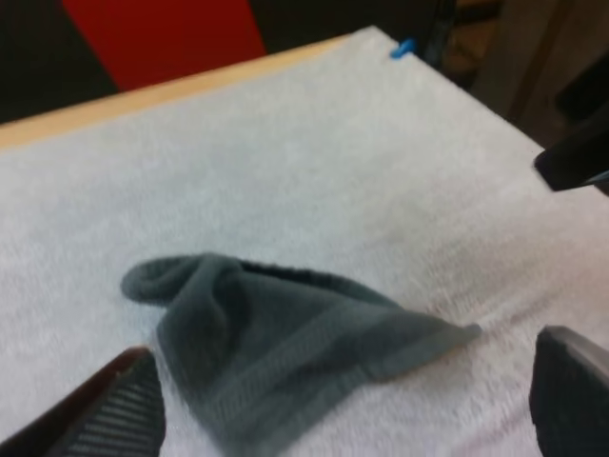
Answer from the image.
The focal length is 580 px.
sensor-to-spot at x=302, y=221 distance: 0.598 metres
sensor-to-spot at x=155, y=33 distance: 1.012 metres
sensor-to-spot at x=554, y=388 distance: 0.090 metres
